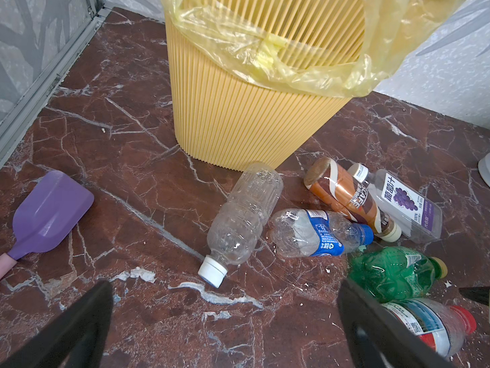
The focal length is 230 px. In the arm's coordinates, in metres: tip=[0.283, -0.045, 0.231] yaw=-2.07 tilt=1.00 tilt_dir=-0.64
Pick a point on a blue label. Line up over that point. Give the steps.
Blue label: pixel (331, 248)
Spot straight below the gripper: (183, 300)
Offset right in the picture ~ 0.192 m
Offset up in the picture ~ 0.057 m
Picture right, in the arm's axes = (cos(yaw), sin(yaw)) = (cos(-2.07), sin(-2.07)) = (-0.479, -0.878)
Picture up, in the arm's axes = (-sin(yaw), cos(yaw)) = (0.878, -0.479)
Move = offset right * picture right + offset up * picture up = 0.192 * (-0.479, -0.878) + 0.057 * (0.878, -0.479) = (-0.042, -0.196) m
Goal = tip + move = (0.283, -0.045) + (-0.042, -0.196) = (0.241, -0.241) m
Distance to move = sqrt((-0.042)**2 + (-0.196)**2) = 0.200 m
Lined up to begin with (within 0.02 m)? 0.200 >= 0.02, so no
